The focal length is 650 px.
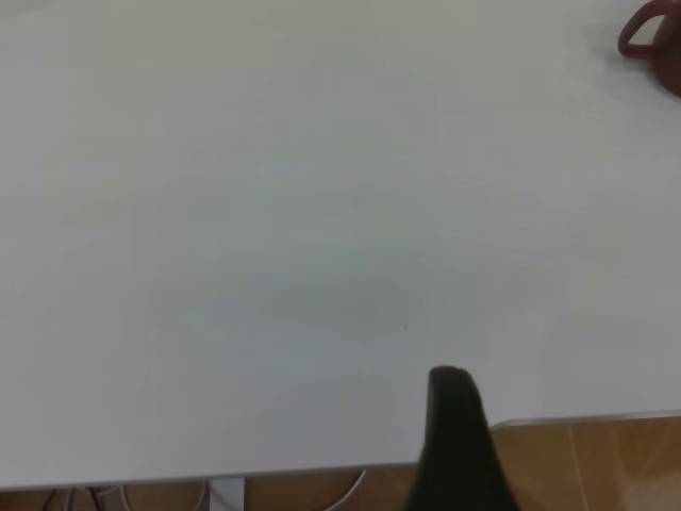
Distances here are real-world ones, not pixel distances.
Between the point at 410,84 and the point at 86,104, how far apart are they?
29.2 cm

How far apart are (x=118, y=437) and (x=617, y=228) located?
0.413 metres

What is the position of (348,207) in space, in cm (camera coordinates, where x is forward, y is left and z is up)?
(54.2, -0.1, 4.7)

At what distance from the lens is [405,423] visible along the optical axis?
0.339ft

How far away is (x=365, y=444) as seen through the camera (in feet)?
1.510

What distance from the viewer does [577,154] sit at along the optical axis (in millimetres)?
560

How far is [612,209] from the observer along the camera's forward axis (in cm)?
53.7

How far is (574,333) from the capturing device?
492 mm

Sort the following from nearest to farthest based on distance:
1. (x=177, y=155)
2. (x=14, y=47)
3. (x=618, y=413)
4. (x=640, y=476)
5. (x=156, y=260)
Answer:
1. (x=618, y=413)
2. (x=156, y=260)
3. (x=177, y=155)
4. (x=14, y=47)
5. (x=640, y=476)

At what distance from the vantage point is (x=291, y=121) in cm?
58.0

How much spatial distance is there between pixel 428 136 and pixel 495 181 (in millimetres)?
71

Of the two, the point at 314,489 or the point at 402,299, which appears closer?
the point at 402,299

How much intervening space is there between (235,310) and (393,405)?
14.1cm

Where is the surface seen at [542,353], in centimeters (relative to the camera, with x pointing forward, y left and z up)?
(48.6, -14.4, -6.7)

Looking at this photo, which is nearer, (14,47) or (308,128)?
(308,128)

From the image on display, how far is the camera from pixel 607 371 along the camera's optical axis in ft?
1.574

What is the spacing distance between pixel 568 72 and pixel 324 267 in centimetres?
29.3

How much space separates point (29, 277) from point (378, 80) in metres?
0.340

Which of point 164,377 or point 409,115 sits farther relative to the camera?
point 409,115

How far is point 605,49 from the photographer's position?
23.98 inches

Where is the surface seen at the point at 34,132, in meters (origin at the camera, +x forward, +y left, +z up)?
(0.578, 0.275, 0.115)

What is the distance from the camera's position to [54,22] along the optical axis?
24.91 inches

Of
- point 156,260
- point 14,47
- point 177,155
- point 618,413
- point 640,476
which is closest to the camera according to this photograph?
point 618,413
